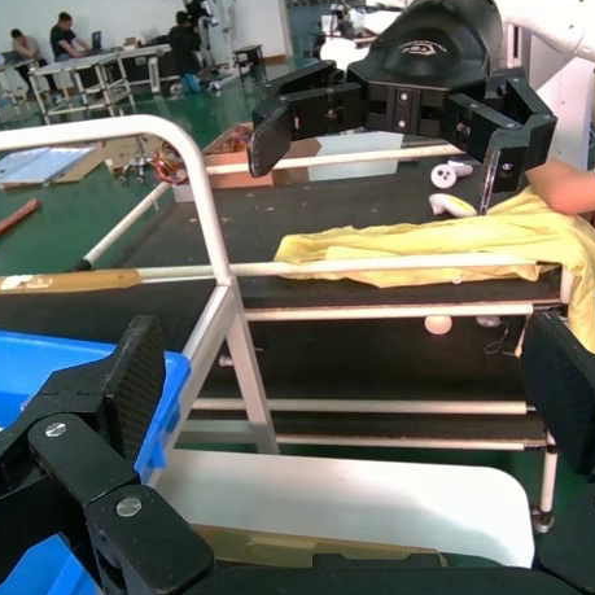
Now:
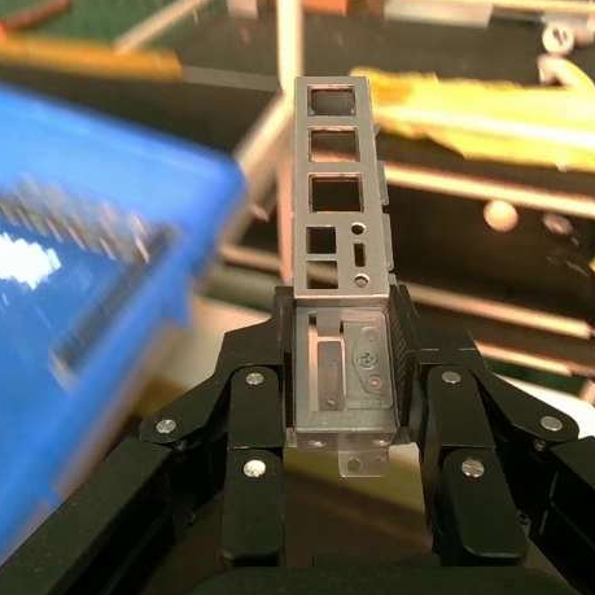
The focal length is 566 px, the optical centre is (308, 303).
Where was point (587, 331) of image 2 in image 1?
[526, 408]
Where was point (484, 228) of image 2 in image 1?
[426, 337]
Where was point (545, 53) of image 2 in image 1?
[434, 191]
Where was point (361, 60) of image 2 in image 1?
[289, 224]
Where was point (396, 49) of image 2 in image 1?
[315, 208]
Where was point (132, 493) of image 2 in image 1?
on the gripper
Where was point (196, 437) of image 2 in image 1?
on the gripper
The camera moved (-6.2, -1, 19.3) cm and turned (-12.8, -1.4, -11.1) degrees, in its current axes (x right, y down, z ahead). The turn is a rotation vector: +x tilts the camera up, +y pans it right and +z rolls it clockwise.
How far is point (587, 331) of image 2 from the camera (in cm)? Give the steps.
In image 1: (526, 408)
Lens distortion: small
Without the rotation = (526, 408) rotated by (12.8, 1.4, 11.1) degrees = (525, 322)
Disparity in x = 525 − 587 = -62 px
Pixels from centre = 525 − 308 = 217 px
Depth = (focal length × move right − pixels from centre × move ahead) ÷ disparity = (566 × (-6.2) − 217 × 19.3) ÷ (-62) = (-3509.2 − 4188.1) ÷ (-62) = -7697.3 ÷ (-62) = 124.2 cm
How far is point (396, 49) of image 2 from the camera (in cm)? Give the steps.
In image 1: (315, 208)
Lens distortion: small
Without the rotation = (315, 208) rotated by (12.8, 1.4, 11.1) degrees = (362, 76)
Disparity in x = 362 − 396 = -34 px
Pixels from centre = 362 − 308 = 54 px
Depth = (focal length × move right − pixels from centre × move ahead) ÷ disparity = (566 × (-6.2) − 54 × 19.3) ÷ (-34) = (-3509.2 − 1042.2) ÷ (-34) = -4551.4 ÷ (-34) = 133.9 cm
